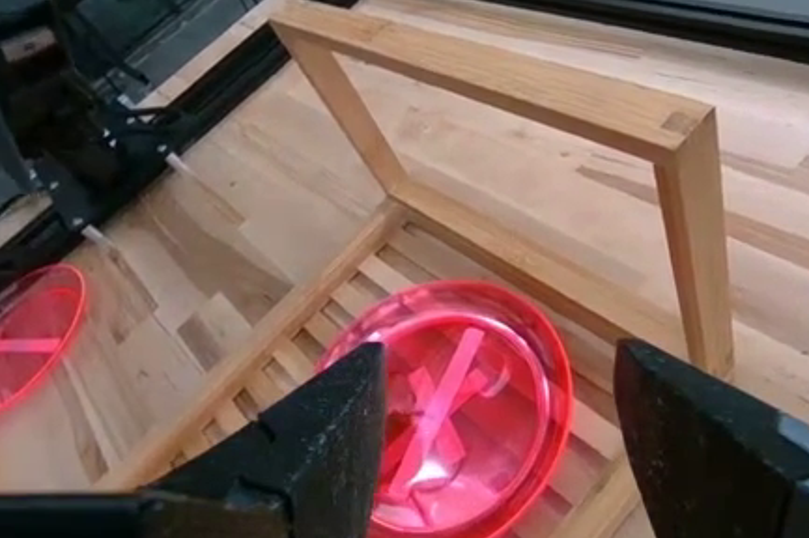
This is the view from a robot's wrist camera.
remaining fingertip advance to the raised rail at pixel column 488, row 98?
5.1in

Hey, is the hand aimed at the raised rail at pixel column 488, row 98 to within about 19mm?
No

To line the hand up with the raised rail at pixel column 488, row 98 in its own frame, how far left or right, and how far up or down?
Right: 0.2in, up: 1.4in

